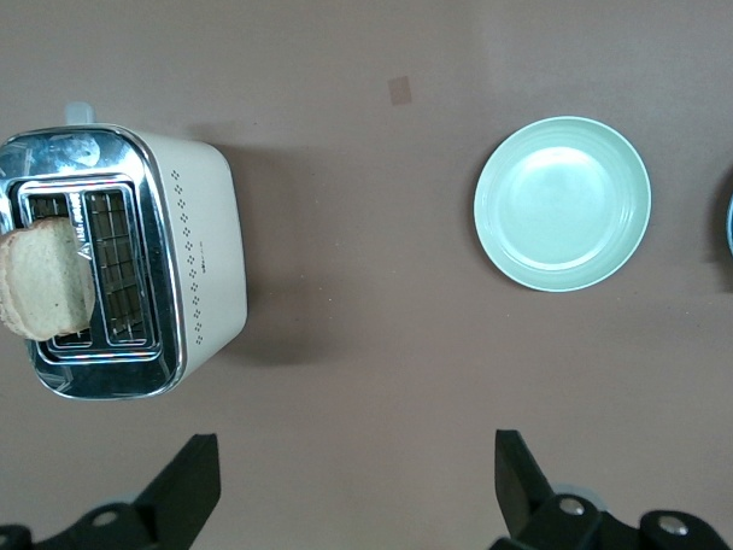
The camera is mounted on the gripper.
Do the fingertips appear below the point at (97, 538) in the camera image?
No
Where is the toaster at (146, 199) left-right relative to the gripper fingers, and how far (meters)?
Left 0.20 m
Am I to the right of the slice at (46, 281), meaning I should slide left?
Yes
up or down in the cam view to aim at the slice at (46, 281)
Up
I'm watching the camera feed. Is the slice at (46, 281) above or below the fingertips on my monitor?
Above
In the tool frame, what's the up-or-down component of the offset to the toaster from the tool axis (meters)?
Up 0.10 m
